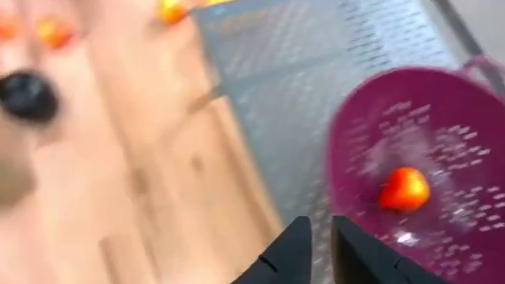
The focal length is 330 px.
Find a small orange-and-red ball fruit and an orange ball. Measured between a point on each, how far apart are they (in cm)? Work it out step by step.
Small orange-and-red ball fruit: pixel (405, 191), depth ≈ 22.5 cm
Orange ball: pixel (55, 34), depth ≈ 40.8 cm
Gap in the image plane ≈ 42.6 cm
Depth gap = 40.8 - 22.5 = 18.3 cm
Straight-line distance = √(gap in the image plane² + depth gap²) = √(42.6² + 18.3²) = 46.4 cm
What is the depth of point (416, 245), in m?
0.222
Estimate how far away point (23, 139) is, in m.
0.371
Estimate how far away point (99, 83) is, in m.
0.403
